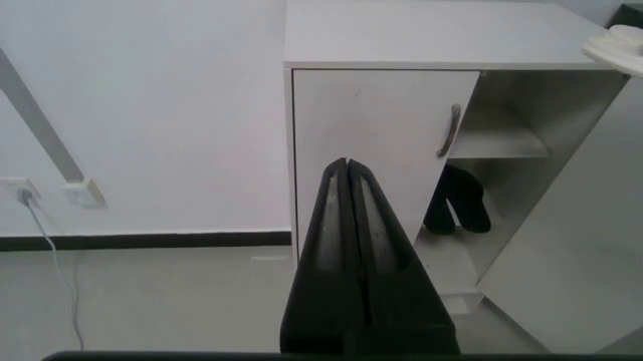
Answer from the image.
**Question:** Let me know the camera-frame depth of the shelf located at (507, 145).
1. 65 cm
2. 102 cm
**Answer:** 1

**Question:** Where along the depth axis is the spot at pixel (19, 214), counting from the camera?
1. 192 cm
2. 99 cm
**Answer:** 2

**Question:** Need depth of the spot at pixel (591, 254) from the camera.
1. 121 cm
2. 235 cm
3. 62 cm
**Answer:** 3

